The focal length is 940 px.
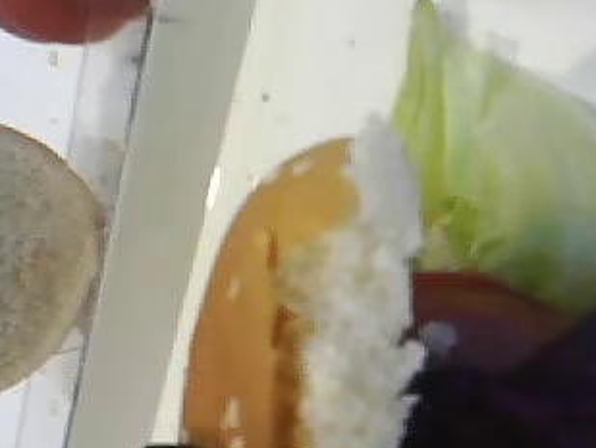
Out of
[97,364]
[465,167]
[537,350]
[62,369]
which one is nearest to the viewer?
[537,350]

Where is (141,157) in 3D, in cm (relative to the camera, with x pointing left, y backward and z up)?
(4.0, -23.9, 1.7)

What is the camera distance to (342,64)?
219mm

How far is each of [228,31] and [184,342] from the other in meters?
0.088

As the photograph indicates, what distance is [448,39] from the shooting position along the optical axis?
193mm

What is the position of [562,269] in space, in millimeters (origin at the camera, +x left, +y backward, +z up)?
(-44, -157, -8)

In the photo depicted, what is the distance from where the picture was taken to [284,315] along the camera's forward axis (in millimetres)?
86

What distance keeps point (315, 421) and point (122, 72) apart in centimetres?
21.6

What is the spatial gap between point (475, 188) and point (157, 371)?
0.128 meters

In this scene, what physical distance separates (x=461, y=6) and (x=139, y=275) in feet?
0.366

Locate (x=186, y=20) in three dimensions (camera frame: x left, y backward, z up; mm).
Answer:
(27, -231, 50)

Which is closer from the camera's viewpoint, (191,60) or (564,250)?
(564,250)

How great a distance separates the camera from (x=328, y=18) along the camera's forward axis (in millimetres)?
221

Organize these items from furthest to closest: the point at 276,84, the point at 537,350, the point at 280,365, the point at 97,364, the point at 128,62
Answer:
the point at 128,62 → the point at 97,364 → the point at 276,84 → the point at 537,350 → the point at 280,365

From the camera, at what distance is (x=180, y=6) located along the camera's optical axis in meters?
0.229

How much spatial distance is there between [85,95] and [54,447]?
0.400 ft

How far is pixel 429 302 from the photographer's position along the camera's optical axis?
0.510 ft

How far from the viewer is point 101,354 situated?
0.258 m

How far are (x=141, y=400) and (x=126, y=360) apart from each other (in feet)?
0.052

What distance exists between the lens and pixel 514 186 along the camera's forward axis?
169mm

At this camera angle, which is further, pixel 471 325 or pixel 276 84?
pixel 276 84

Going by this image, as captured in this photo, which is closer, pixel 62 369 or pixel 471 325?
pixel 471 325

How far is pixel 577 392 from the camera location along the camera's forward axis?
0.135 m
